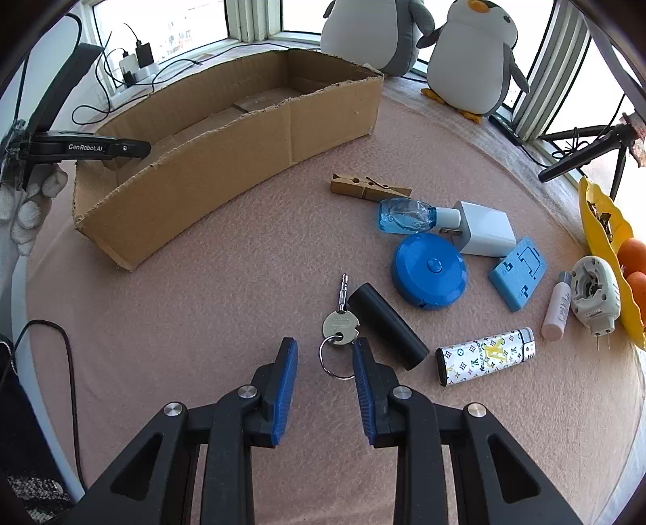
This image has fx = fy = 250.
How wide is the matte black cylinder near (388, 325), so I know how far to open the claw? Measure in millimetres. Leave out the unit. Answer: 15
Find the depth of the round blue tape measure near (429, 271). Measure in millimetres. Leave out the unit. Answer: 138
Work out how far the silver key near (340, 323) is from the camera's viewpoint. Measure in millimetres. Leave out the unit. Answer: 136
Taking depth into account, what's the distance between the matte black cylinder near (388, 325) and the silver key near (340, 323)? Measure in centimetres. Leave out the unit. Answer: 3
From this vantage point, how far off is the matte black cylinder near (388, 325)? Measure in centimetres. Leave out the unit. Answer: 12
